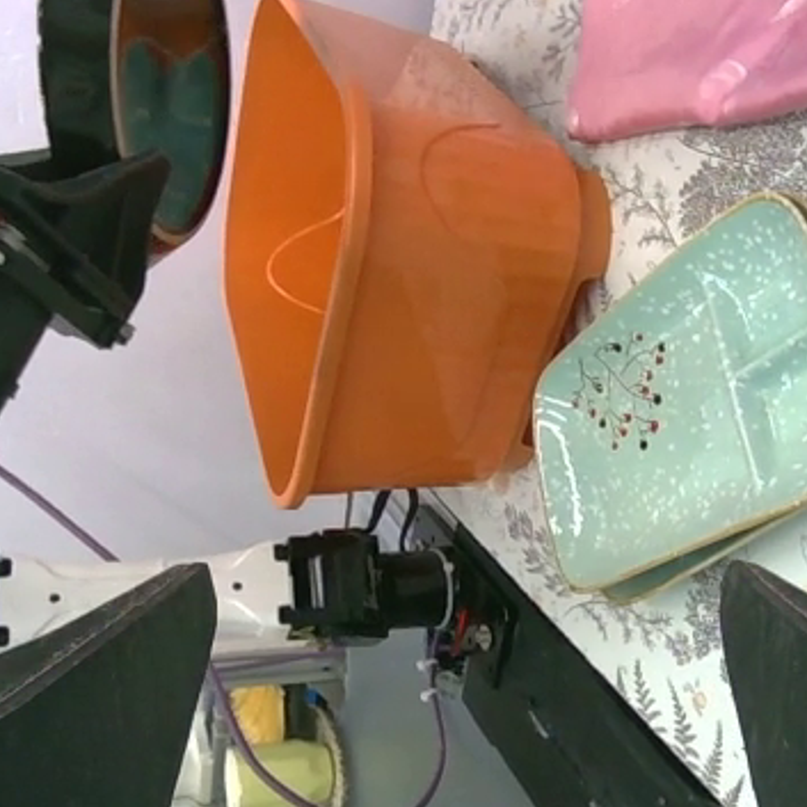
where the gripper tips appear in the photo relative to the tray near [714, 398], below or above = Below.
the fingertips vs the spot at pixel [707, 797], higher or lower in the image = Higher.
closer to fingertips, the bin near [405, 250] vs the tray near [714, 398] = The tray.
